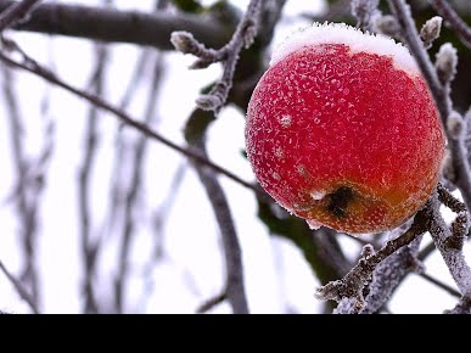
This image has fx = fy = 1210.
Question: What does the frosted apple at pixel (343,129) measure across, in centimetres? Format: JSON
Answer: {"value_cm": 7.3}

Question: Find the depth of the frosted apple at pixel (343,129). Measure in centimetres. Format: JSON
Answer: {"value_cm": 39.9}

